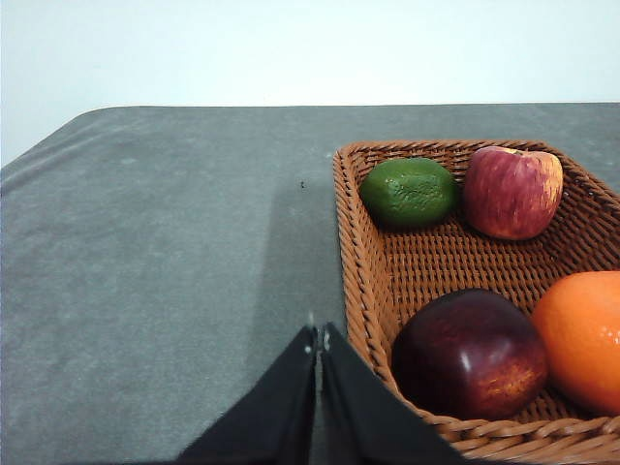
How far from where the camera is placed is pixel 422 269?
32.6 centimetres

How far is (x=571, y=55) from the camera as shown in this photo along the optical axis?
679 millimetres

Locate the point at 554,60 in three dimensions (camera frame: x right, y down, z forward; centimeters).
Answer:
(35.8, -26.4, 68.2)

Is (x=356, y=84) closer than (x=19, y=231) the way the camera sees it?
No

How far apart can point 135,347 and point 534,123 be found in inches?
23.59

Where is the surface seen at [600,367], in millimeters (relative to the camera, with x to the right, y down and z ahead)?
(122, 60, 195)

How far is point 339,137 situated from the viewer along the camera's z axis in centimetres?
60.3

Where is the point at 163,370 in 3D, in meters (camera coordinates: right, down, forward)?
(-0.095, 0.083, 0.264)

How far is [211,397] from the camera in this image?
0.25 meters

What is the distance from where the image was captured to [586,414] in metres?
0.22

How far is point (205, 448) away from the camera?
7.1 cm

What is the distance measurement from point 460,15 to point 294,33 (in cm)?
24.5

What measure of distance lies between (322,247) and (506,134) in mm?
369

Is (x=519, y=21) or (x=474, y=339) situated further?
(x=519, y=21)

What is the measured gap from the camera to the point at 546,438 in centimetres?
15.5

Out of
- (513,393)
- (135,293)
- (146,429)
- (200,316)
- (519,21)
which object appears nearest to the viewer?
(513,393)

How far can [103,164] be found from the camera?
52.5cm

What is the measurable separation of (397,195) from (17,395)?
275 mm

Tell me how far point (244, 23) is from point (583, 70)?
527mm

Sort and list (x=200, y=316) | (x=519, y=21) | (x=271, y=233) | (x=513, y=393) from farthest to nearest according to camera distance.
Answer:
(x=519, y=21) > (x=271, y=233) > (x=200, y=316) > (x=513, y=393)

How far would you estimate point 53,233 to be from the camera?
15.48 inches

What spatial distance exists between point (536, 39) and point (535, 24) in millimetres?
21

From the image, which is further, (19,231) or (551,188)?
(19,231)
